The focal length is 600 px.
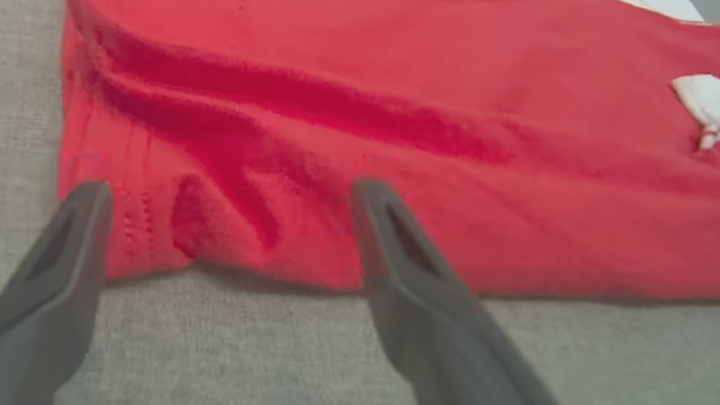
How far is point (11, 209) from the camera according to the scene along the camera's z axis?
0.14 metres

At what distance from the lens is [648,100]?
11.63 inches

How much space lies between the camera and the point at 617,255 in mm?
204

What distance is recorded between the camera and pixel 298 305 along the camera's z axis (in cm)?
16.0

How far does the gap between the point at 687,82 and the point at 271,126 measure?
0.24 meters

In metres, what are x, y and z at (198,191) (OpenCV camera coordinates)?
(-0.040, -0.002, 0.150)

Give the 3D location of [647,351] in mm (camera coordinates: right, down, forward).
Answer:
(85, 44, 208)

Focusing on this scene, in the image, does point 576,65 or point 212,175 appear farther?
point 576,65

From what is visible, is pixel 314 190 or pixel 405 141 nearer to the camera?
pixel 314 190

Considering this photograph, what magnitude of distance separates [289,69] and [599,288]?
0.378 feet

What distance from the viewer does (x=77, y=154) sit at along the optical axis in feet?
0.49

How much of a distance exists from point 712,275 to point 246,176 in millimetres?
162

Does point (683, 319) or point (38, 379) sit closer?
point (38, 379)

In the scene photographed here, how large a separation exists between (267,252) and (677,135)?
0.21 meters

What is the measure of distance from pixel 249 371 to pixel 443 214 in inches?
2.59

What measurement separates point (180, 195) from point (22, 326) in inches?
3.17

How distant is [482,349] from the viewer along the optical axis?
78mm

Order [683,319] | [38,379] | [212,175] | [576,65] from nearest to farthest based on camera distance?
[38,379]
[212,175]
[683,319]
[576,65]

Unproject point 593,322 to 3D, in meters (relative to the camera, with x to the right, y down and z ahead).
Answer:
(0.069, 0.035, 0.204)

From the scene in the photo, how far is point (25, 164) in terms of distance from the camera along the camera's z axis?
0.488 feet

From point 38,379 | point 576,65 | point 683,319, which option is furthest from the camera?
point 576,65

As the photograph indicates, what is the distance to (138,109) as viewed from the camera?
0.517ft

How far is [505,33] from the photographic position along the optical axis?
0.28 metres
